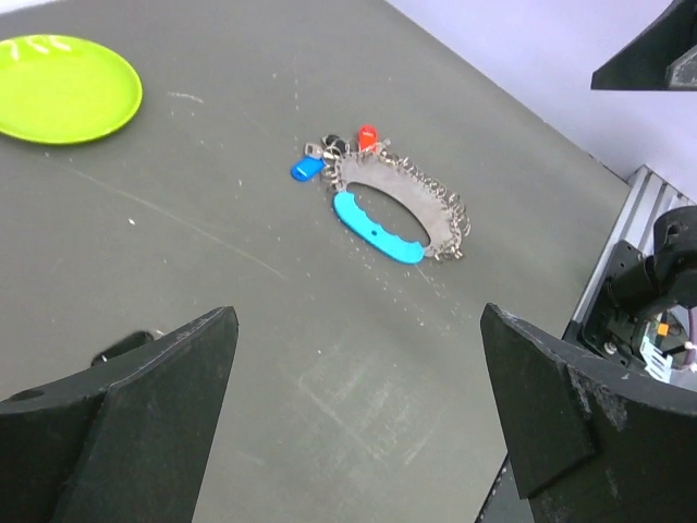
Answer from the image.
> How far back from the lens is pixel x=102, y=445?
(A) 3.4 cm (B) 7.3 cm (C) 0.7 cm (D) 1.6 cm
B
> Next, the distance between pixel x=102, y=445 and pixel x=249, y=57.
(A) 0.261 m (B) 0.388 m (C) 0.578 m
C
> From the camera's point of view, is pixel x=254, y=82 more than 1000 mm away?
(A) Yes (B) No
B
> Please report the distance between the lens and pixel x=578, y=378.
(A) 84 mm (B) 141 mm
A
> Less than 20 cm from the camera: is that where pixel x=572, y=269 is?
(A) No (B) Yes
A
